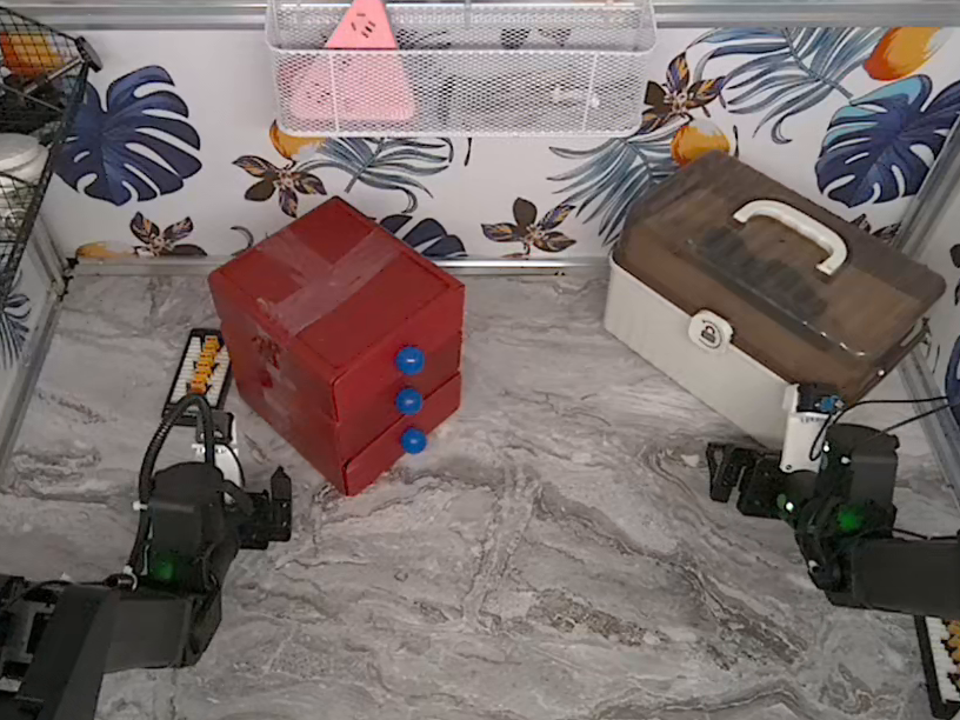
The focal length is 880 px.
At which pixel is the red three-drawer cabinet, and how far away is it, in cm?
(347, 344), 87.0 cm
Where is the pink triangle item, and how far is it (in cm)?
(348, 81), 89.5 cm
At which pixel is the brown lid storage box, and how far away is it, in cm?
(718, 271), 95.2 cm
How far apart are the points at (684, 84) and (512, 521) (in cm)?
55.9
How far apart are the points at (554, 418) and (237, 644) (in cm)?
45.4
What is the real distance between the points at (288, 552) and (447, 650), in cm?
20.5
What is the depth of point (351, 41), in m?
0.91
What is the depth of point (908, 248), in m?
1.20
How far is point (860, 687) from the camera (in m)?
0.87
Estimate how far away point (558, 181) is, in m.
1.17
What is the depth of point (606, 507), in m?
1.00
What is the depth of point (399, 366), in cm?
87.5
